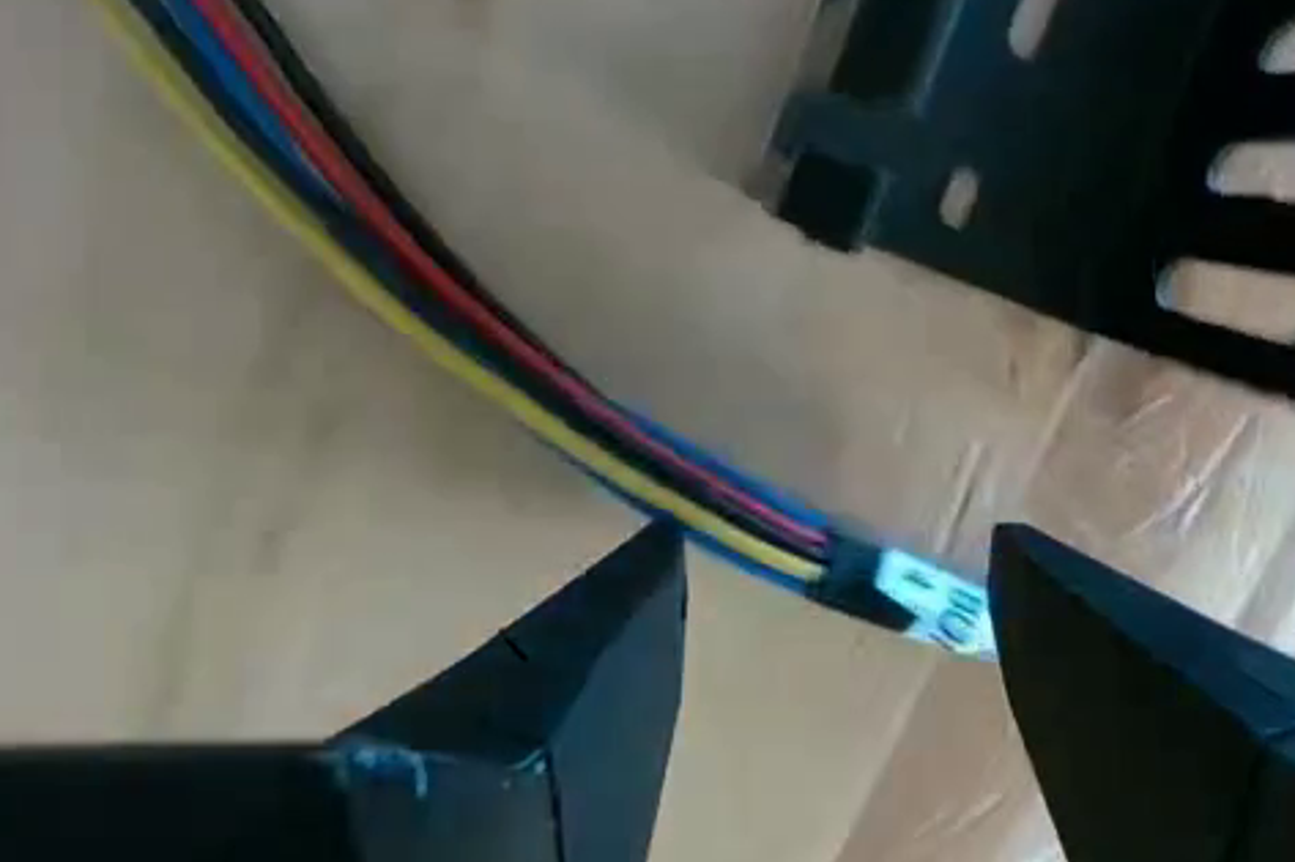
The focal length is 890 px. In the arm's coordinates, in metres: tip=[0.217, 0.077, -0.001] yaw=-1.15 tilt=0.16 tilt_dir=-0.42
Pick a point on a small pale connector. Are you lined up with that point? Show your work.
Small pale connector: at (924, 592)
Where the gripper would land: (825, 525)
Error right in the picture ≈ 0.014 m
Error up in the picture ≈ -0.010 m
Picture right, in the arm's axes = (cos(yaw), sin(yaw)) = (cos(-1.15), sin(-1.15)) = (0.408, -0.913)
Picture up, in the arm's axes = (-sin(yaw), cos(yaw)) = (0.913, 0.408)
Move = error right · picture right + error up · picture up = 0.014 · (0.408, -0.913) + (-0.010) · (0.913, 0.408) = (-0.003, -0.017) m
New position = tip + move = (0.217, 0.077) + (-0.003, -0.017) = (0.214, 0.060) m
Length of the move = √((-0.003)² + (-0.017)²) = 0.017 m
Lined up (within 0.02 m)? 0.017 < 0.02, so yes
